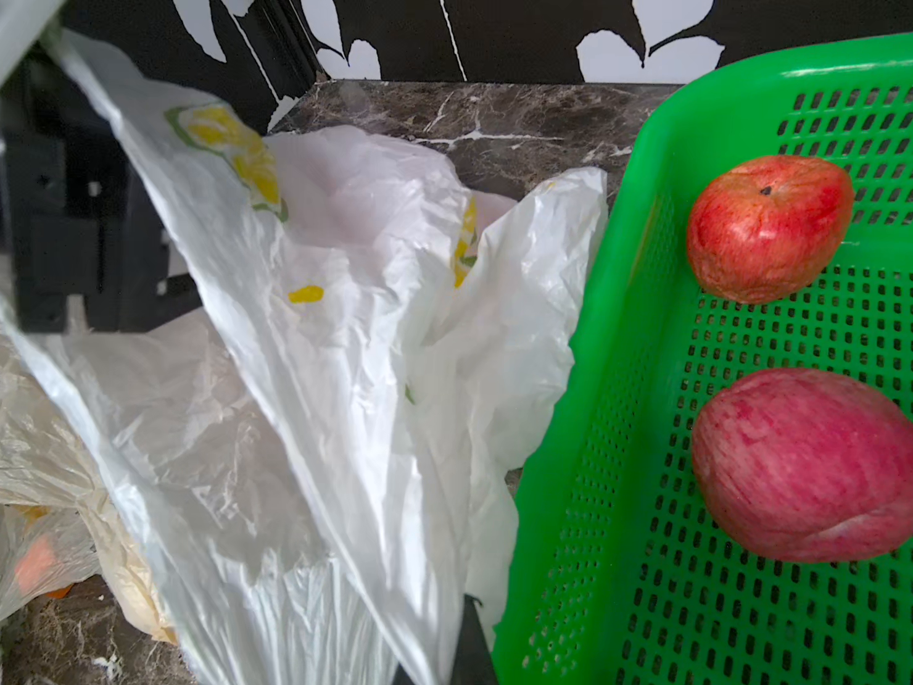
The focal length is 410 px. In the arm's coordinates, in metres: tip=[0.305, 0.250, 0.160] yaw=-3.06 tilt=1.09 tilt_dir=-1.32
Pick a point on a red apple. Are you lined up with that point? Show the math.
Red apple: pixel (772, 214)
Where the gripper would land if lowered vertically: (460, 620)
Error right in the image ≈ 0.147 m
Error up in the image ≈ 0.173 m
Image right, in the arm's axes = (cos(yaw), sin(yaw)) = (cos(-3.06), sin(-3.06)) = (-0.997, -0.082)
Image up, in the arm's axes = (-sin(yaw), cos(yaw)) = (0.082, -0.997)
Move = error right × image right + error up × image up = 0.147 × (-0.997, -0.082) + 0.173 × (0.082, -0.997) = (-0.132, -0.185) m
New position = tip + move = (0.305, 0.250) + (-0.132, -0.185) = (0.173, 0.065) m
Length of the move = √((-0.132)² + (-0.185)²) = 0.227 m
Lined up (within 0.02 m)? 0.227 ≥ 0.02, so no
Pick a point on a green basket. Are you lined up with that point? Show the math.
Green basket: pixel (664, 636)
Where the gripper would land if lowered vertically: (460, 620)
Error right in the image ≈ 0.063 m
Error up in the image ≈ 0.008 m (measured in the arm's xy plane; from this camera angle, the point appears below the landing spot)
Image right, in the arm's axes = (cos(yaw), sin(yaw)) = (cos(-3.06), sin(-3.06)) = (-0.997, -0.082)
Image up, in the arm's axes = (-sin(yaw), cos(yaw)) = (0.082, -0.997)
Move = error right × image right + error up × image up = 0.063 × (-0.997, -0.082) + 0.008 × (0.082, -0.997) = (-0.062, -0.013) m
New position = tip + move = (0.305, 0.250) + (-0.062, -0.013) = (0.243, 0.237) m
Length of the move = √((-0.062)² + (-0.013)²) = 0.063 m
Lined up (within 0.02 m)? 0.063 ≥ 0.02, so no
